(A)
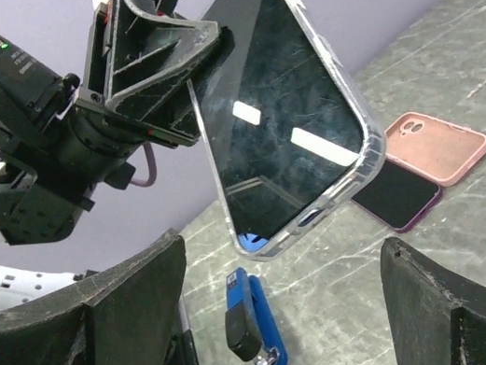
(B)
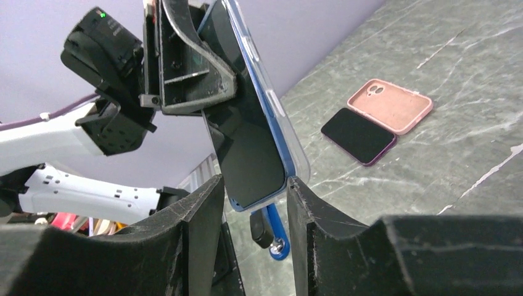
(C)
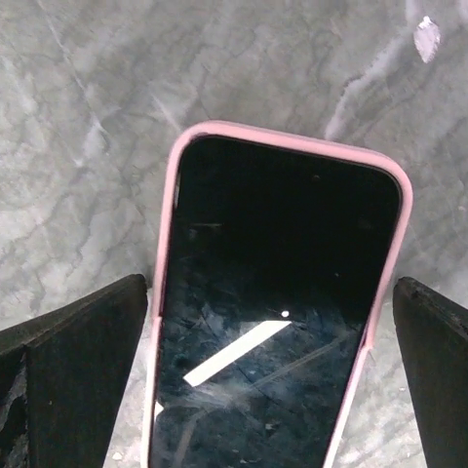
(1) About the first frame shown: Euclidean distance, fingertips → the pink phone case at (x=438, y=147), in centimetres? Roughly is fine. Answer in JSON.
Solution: {"value_cm": 39}
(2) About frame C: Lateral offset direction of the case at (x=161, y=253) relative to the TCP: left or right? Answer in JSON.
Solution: {"value": "left"}
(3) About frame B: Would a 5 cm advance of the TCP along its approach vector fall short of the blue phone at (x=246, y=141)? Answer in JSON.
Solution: {"value": false}
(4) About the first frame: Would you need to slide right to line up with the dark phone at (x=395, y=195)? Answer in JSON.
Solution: {"value": true}
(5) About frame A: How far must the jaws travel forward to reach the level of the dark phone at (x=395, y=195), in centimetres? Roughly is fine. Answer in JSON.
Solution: {"value_cm": 23}
